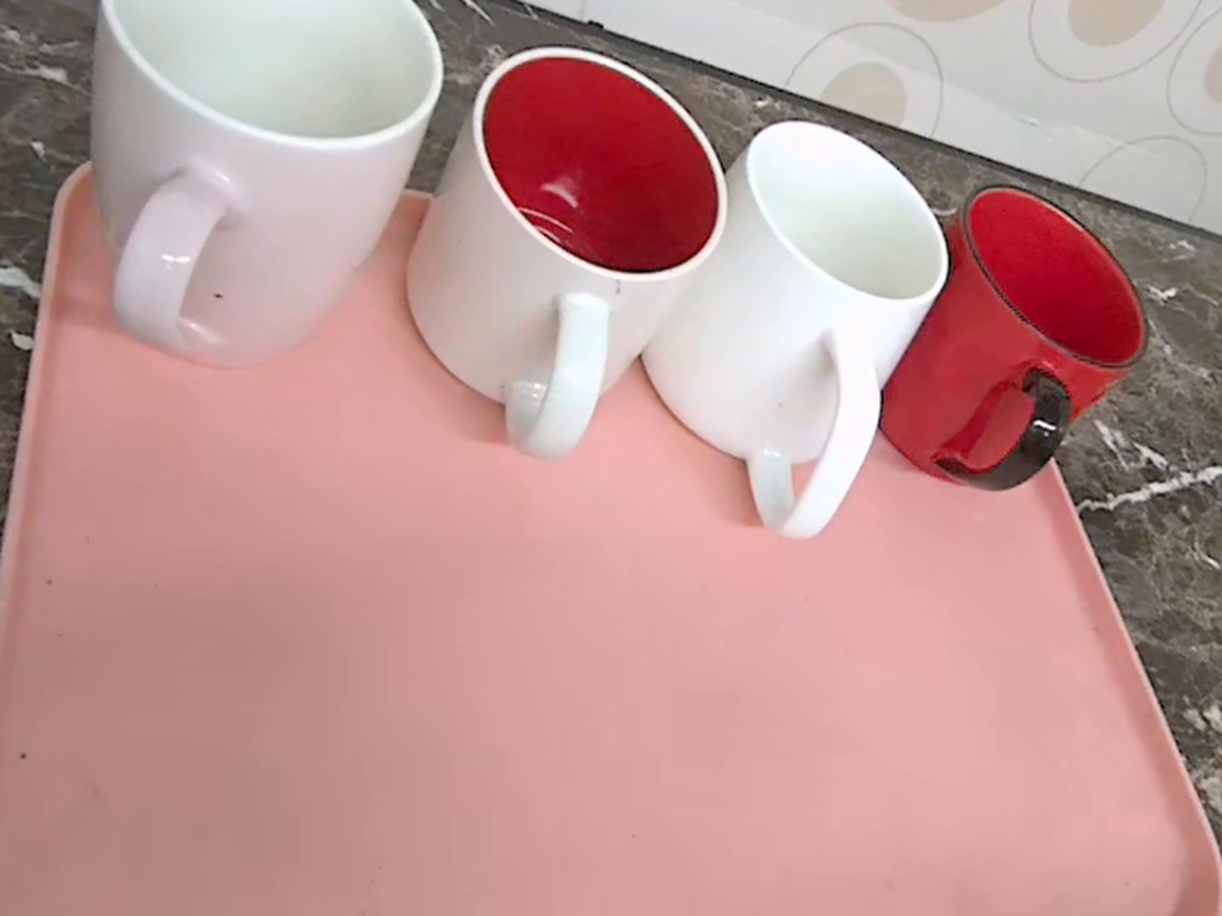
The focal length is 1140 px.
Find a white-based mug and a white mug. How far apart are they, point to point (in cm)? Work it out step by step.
White-based mug: pixel (580, 206), depth ≈ 39.7 cm
White mug: pixel (228, 148), depth ≈ 26.6 cm
Offset across the image ≈ 6.1 cm
Depth offset = 39.7 - 26.6 = 13.1 cm
Distance = √(offset across the image² + depth offset²) = √(6.1² + 13.1²) = 14.5 cm
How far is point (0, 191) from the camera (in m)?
0.34
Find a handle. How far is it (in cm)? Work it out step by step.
Location: (546, 403)
Opposite edges: (522, 451), (606, 305)
Size in pixels = √((606 - 522)² + (451 - 305)²) = 168 px
Real size ≈ 4.7 cm
Distance from the camera = focal length · real size / size in pixels = 1140 · 4.7 / 168 = 31.9 cm
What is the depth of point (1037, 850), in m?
0.38
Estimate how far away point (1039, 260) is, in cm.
47.5
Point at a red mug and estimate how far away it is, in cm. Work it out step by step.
Location: (954, 425)
Opposite edges: (972, 483), (1071, 217)
Size in pixels = √((1071 - 972)² + (483 - 217)²) = 284 px
Real size ≈ 11.4 cm
Distance from the camera = focal length · real size / size in pixels = 1140 · 11.4 / 284 = 45.8 cm
